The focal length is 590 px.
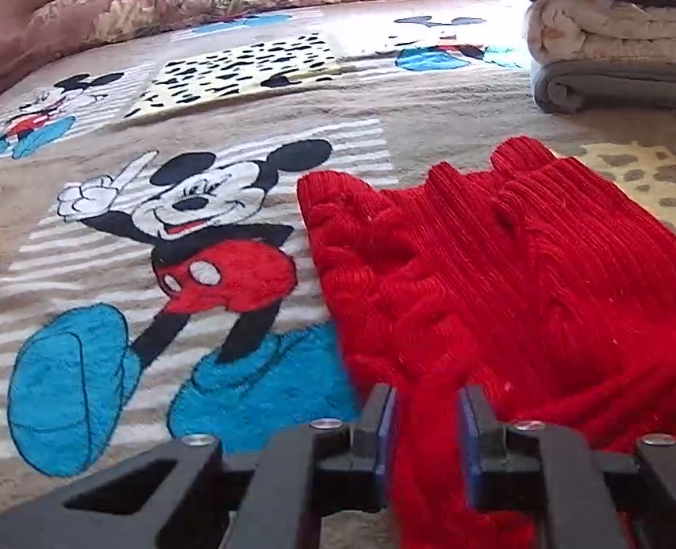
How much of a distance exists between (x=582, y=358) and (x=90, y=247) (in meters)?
0.337

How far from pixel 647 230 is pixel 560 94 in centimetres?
25.8

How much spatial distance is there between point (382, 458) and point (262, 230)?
0.954ft

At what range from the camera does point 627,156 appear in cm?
41.0

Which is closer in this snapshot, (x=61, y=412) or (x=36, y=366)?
(x=61, y=412)

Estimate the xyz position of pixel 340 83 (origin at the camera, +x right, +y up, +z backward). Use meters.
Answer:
(-0.001, 0.207, -0.621)

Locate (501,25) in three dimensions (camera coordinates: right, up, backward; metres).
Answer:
(0.237, 0.376, -0.810)

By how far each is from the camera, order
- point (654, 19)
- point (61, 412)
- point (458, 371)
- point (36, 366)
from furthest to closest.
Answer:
1. point (654, 19)
2. point (36, 366)
3. point (61, 412)
4. point (458, 371)

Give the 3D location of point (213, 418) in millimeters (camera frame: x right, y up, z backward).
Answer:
(-55, -61, -247)

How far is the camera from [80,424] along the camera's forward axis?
0.252m

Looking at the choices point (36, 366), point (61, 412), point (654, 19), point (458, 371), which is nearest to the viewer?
point (458, 371)

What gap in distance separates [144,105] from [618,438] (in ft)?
2.210

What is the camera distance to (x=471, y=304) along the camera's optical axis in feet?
0.866

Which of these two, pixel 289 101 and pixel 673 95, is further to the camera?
pixel 289 101

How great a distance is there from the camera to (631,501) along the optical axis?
0.081 meters

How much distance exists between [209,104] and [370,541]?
1.754 feet

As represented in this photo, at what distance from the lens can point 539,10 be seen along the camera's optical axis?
0.455 metres

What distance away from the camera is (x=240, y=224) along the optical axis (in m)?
0.387

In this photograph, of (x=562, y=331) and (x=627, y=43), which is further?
(x=627, y=43)

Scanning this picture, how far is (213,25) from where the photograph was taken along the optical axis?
109.3 cm

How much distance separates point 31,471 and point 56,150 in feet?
1.582

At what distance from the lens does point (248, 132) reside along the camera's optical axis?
54.0cm

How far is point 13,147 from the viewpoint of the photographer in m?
0.667
